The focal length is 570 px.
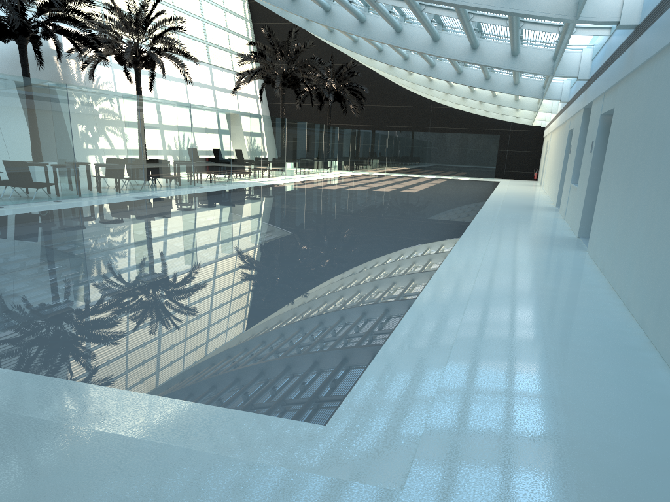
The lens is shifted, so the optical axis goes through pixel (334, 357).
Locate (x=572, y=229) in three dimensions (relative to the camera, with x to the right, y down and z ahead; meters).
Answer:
(5.18, -2.78, 12.46)

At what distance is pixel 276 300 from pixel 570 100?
54.6ft

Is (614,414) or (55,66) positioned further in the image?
(55,66)

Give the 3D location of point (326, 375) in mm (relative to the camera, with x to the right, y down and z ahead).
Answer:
(-63, 132, 4059)

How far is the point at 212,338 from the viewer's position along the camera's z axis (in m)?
4.71

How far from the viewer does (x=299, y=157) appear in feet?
93.9

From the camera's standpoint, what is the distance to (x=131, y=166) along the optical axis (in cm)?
1628

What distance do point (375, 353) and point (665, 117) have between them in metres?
3.91

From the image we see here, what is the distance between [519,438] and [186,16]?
1367 inches

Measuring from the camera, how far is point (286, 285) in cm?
663

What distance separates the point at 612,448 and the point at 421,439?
1051mm

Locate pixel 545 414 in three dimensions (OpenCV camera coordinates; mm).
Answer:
(1290, 350, 3499)

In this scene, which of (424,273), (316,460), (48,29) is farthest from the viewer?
(48,29)

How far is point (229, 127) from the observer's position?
842 inches

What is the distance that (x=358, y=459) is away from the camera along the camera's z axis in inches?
116

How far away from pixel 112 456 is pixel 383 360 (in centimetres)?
220

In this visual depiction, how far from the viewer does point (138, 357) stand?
4.24 m

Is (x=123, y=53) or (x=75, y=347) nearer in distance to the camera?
(x=75, y=347)

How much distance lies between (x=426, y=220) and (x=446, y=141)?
2565 cm

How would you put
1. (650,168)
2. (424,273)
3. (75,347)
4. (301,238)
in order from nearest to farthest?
(75,347)
(650,168)
(424,273)
(301,238)

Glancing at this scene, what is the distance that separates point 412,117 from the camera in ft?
124

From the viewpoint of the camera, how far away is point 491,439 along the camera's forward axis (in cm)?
316

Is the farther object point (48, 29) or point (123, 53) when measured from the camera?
point (123, 53)
